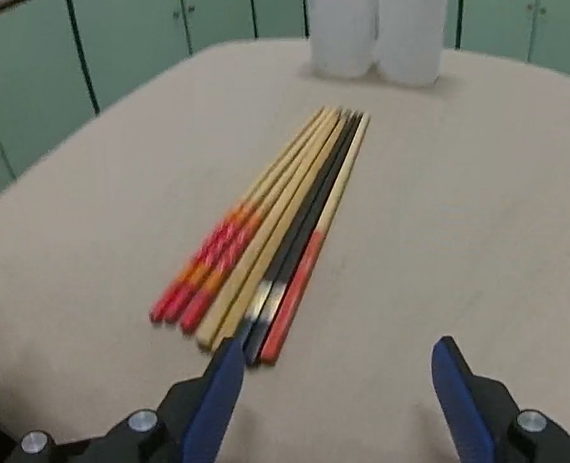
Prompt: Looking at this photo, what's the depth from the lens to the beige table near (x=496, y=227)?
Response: 196 millimeters.

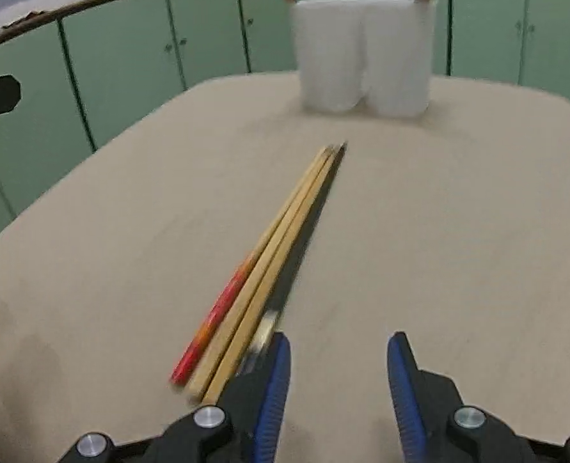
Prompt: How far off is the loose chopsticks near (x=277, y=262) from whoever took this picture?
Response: 217 millimeters.

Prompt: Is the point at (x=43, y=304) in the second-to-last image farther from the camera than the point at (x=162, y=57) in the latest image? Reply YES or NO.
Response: NO.

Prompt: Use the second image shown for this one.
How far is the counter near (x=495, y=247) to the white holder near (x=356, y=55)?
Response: 267 millimeters.

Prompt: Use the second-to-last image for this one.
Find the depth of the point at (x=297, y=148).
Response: 279 millimeters.

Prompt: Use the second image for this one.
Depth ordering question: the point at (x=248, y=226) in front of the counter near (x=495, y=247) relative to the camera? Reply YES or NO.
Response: NO.

